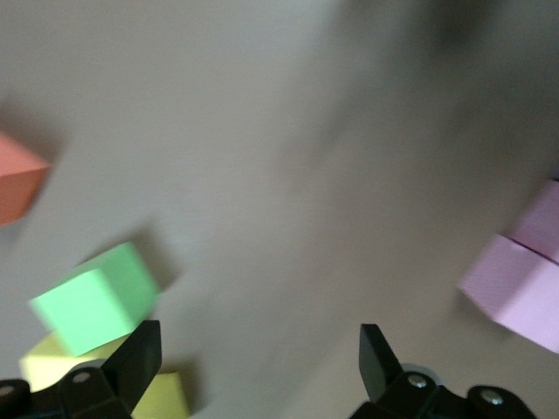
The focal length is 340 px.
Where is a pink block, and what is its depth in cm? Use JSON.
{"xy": [511, 283], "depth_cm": 25.9}
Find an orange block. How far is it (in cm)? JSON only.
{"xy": [24, 170], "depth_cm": 27.8}
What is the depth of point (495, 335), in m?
0.33
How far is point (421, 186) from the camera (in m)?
0.29
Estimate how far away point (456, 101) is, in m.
0.28
